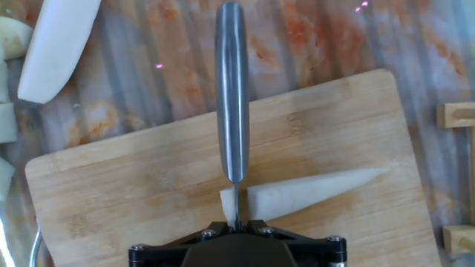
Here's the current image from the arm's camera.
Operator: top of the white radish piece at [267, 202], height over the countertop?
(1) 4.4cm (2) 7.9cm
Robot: (1)
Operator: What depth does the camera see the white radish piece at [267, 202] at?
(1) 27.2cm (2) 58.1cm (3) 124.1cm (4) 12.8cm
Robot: (1)
